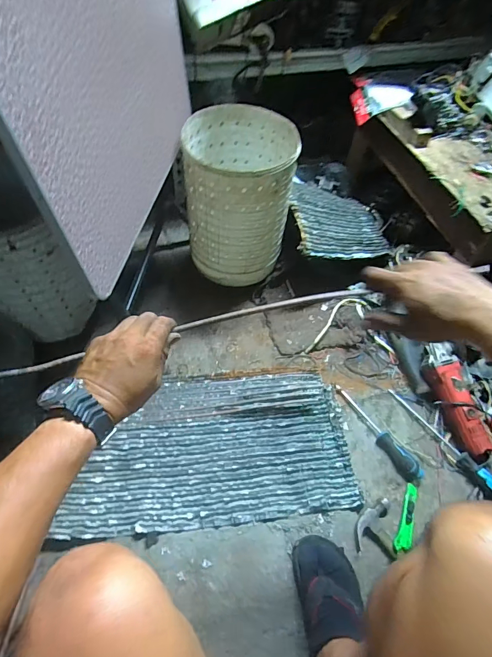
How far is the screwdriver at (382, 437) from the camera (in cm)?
85.9
